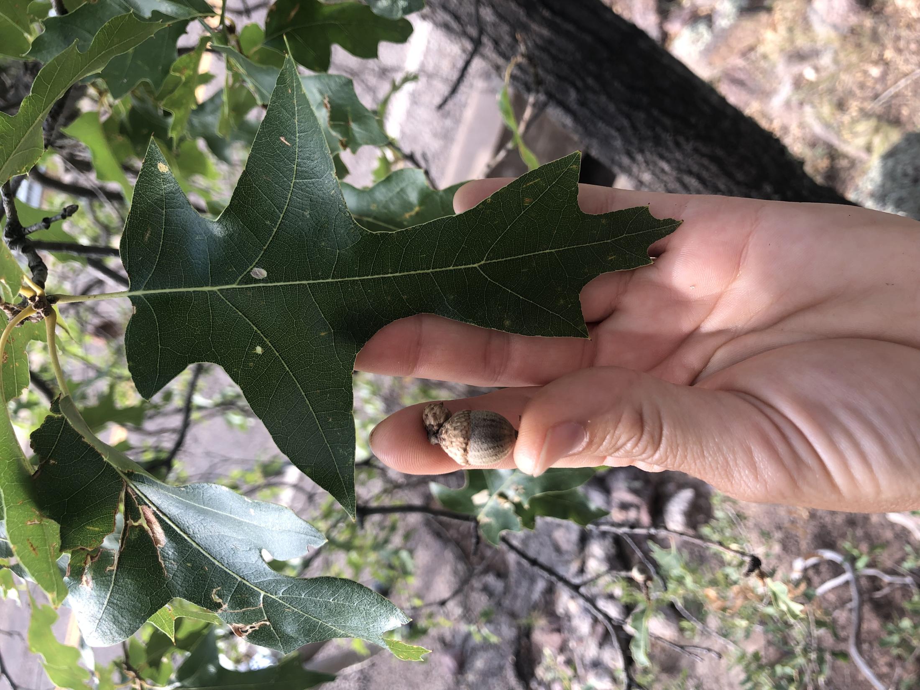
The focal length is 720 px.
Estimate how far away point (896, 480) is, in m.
0.143
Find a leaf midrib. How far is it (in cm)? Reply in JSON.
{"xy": [399, 273], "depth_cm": 15.5}
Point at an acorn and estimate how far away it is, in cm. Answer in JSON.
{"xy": [469, 434], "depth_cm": 16.7}
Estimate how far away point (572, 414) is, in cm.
14.1
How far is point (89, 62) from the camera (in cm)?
13.5
